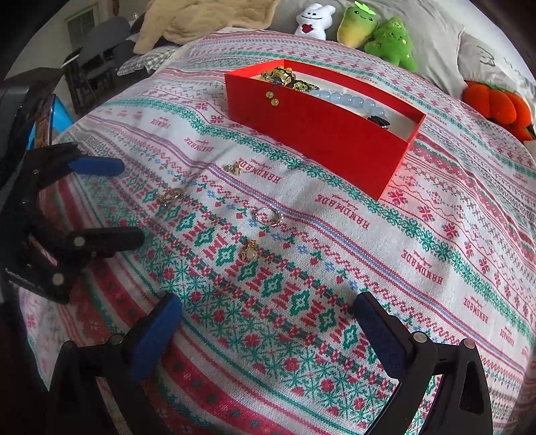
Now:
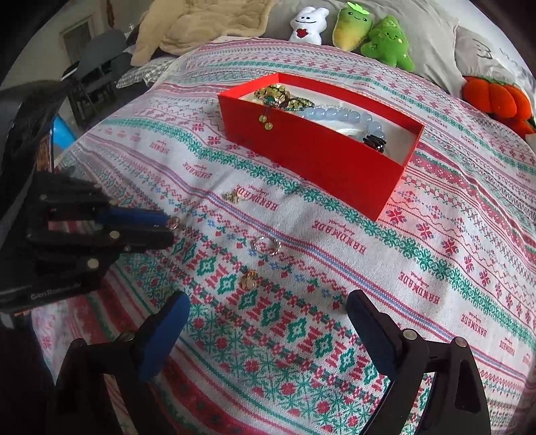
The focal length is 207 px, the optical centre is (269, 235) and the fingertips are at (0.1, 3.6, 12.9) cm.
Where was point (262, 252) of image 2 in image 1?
[263, 223]
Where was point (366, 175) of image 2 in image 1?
[370, 152]
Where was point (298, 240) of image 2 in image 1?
[301, 212]
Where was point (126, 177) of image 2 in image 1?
[126, 152]
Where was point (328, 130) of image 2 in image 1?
[334, 107]
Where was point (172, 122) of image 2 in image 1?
[175, 101]
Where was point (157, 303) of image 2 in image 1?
[156, 277]
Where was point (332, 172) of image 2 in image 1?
[335, 150]
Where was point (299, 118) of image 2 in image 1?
[306, 95]
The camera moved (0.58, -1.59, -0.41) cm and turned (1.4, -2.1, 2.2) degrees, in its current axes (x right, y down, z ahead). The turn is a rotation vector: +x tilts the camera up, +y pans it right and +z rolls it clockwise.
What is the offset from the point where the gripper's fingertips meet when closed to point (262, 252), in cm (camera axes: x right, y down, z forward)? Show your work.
Match in image 1: (263, 223)
Lens distortion: small
Without the rotation = (263, 223) rotated by (-1.4, 2.1, -2.2) degrees = (270, 228)
Shift in y = 228 − 252 = -24 px
Pixels from centre = 228 − 235 = -7 px
Depth = (focal length × move down − pixels from centre × move ahead) / shift = (207 × (-1.59) − (-7) × (-0.41)) / (-24) = (-329.13 − 2.87) / (-24) = -332 / (-24) = 13.8 cm
Right of the camera = (x − centre x) × depth / focal length = (262 − 269) × 13.8 / 207 = -0.5 cm
Down from the camera = (y − centre y) × depth / focal length = (252 − 235) × 13.8 / 207 = 1.1 cm
From the fingertips = (right, down, depth) − fingertips = (-0.5, 1.1, 13.8) − (0.1, 3.6, 12.9) = (-0.6, -2.5, 0.9) cm
If I closed now, would that point be between the fingertips? no
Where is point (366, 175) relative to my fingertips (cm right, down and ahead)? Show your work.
Match in image 1: (370, 152)
Lens distortion: too large to triangulate
Depth by eye ≈ 12.1 cm
Right of the camera ≈ 6.4 cm
Down from the camera ≈ -3.9 cm
From the fingertips = (right, down, depth) − fingertips = (6.4, -3.9, 12.1) − (0.1, 3.6, 12.9) = (6.3, -7.5, -0.8) cm
If I closed now, would that point be between the fingertips? no
